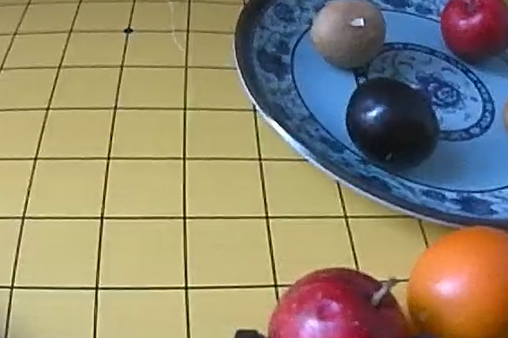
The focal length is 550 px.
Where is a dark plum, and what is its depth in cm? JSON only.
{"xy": [392, 123], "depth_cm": 15.7}
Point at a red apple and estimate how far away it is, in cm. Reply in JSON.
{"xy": [338, 336], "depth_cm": 10.7}
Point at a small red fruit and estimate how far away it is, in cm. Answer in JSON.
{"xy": [476, 24], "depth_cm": 20.3}
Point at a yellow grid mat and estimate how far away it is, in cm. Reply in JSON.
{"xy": [67, 170], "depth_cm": 15.1}
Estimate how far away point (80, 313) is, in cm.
12.6
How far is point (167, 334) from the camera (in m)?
0.13
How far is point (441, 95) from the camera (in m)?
0.20
